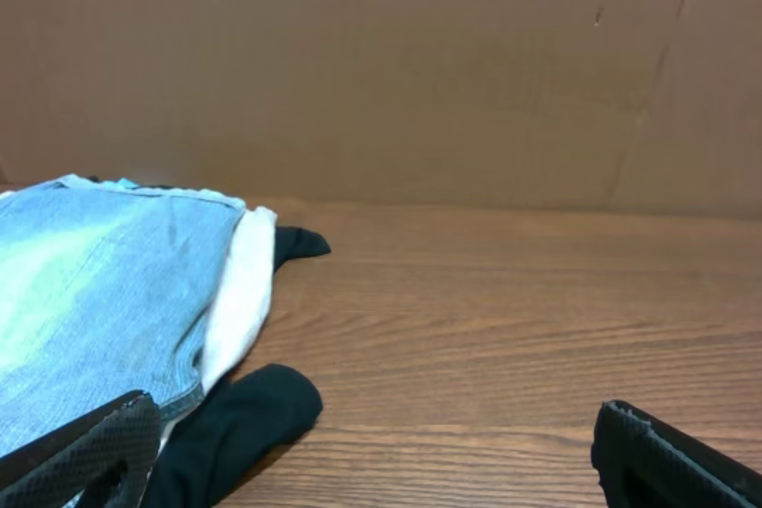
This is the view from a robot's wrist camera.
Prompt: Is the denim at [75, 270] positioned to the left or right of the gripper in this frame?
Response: left

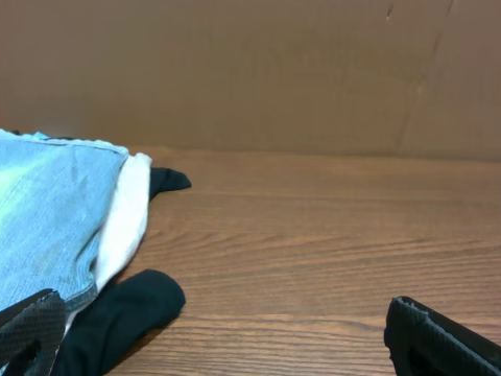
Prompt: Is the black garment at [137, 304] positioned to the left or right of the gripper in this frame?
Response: left

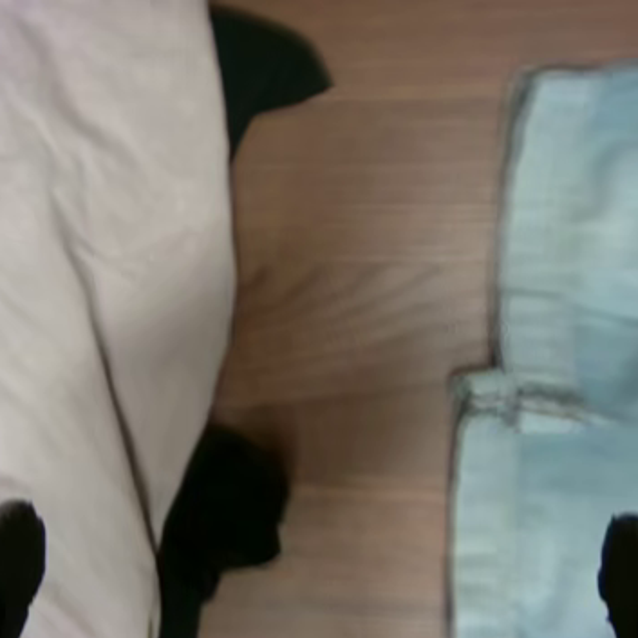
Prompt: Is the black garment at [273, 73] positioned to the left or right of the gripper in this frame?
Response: left

